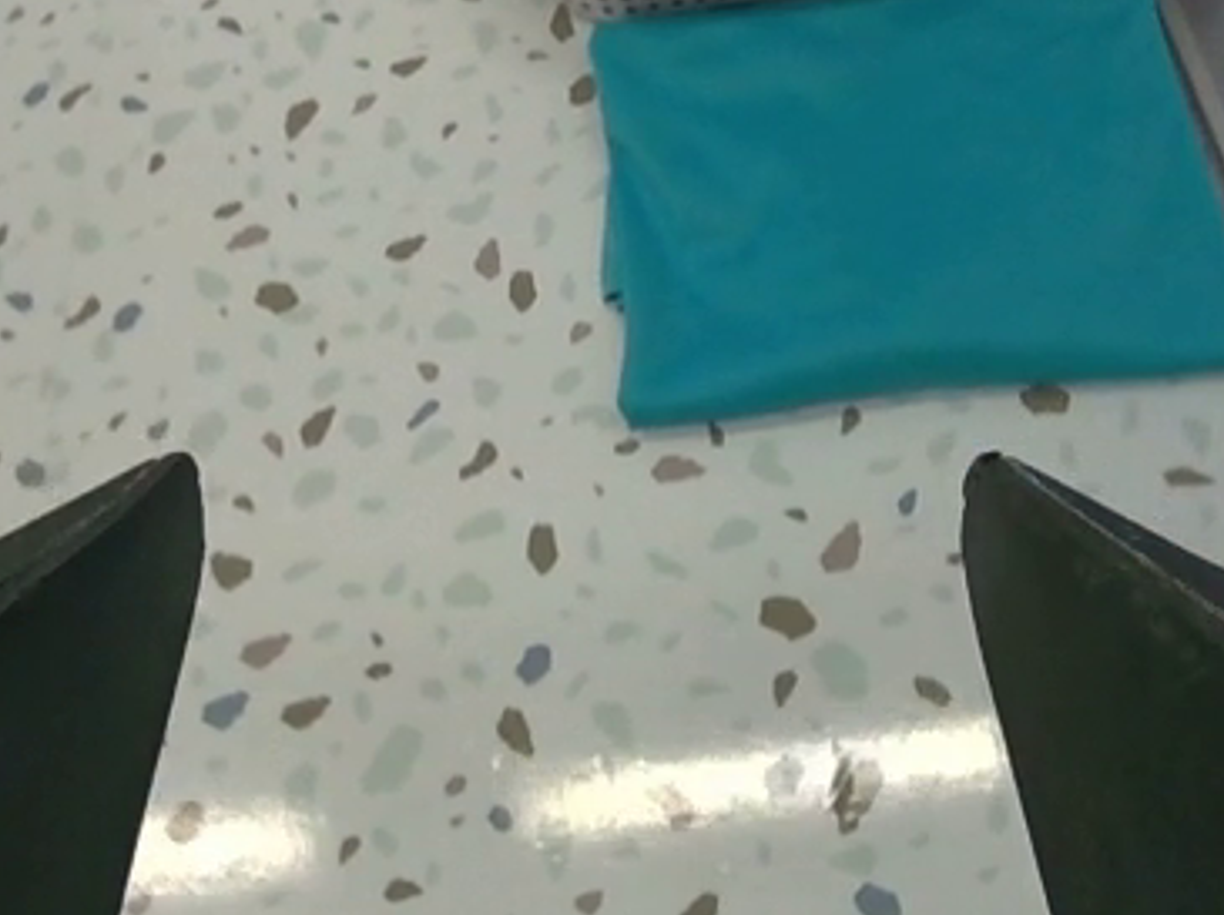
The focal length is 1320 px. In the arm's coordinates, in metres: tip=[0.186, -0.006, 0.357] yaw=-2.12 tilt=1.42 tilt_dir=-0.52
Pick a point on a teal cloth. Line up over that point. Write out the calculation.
Teal cloth: at (893, 189)
Spot straight below the gripper: (740, 904)
Gap right in the image ~ 0.080 m
Gap up in the image ~ 0.274 m
Image right, in the arm's axes = (cos(yaw), sin(yaw)) = (cos(-2.12), sin(-2.12)) = (-0.522, -0.853)
Image up, in the arm's axes = (-sin(yaw), cos(yaw)) = (0.853, -0.522)
Move = gap right * image right + gap up * image up = 0.080 * (-0.522, -0.853) + 0.274 * (0.853, -0.522) = (0.192, -0.211) m
New position = tip + move = (0.186, -0.006) + (0.192, -0.211) = (0.378, -0.217) m
Length of the move = sqrt(0.192**2 + (-0.211)**2) = 0.285 m
Already lined up (within 0.02 m)? 0.285 >= 0.02, so no
